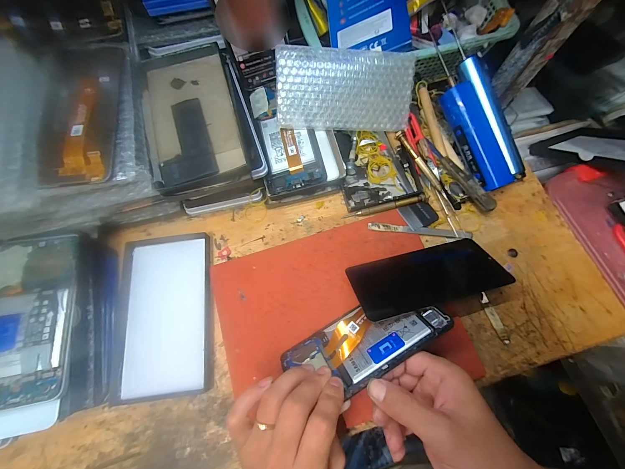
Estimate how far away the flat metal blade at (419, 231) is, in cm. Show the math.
Edge pixels: (367, 226), (472, 236)
True size parallel to the image plane ≈ 13.0 cm
Size in the image = √((472 - 367)² + (236 - 226)²) = 105 px
Focal length ≈ 270 px
Distance from the camera = focal length · true size / size in the image = 270 · 13.0 / 105 = 33.4 cm
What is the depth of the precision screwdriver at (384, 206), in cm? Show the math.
Edge pixels: (344, 218), (426, 196)
True size parallel to the image plane ≈ 10.7 cm
Size in the image = √((426 - 344)² + (218 - 196)²) = 85 px
Distance from the camera = focal length · true size / size in the image = 270 · 10.7 / 85 = 34.0 cm
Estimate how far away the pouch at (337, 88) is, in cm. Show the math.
Edge pixels: (276, 86), (412, 92)
True size parallel to the image plane ≈ 16.5 cm
Size in the image = √((412 - 276)² + (92 - 86)²) = 136 px
Distance from the camera = focal length · true size / size in the image = 270 · 16.5 / 136 = 32.8 cm
